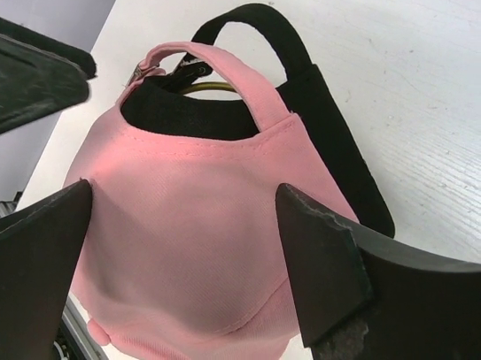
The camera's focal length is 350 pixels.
**To pass between the black hat @ (330, 148) and the crown @ (197, 236) without going around either, which side of the crown @ (197, 236) should the fingers skim past, left or right?**
Right

**If the black hat @ (330, 148) were removed, would the number of items to the right of the gripper, from the camera's view, go down?**
Yes

**If the items were listed from top to bottom as they appear in the image, would the black hat @ (330, 148) come before the crown @ (197, 236)?**
Yes

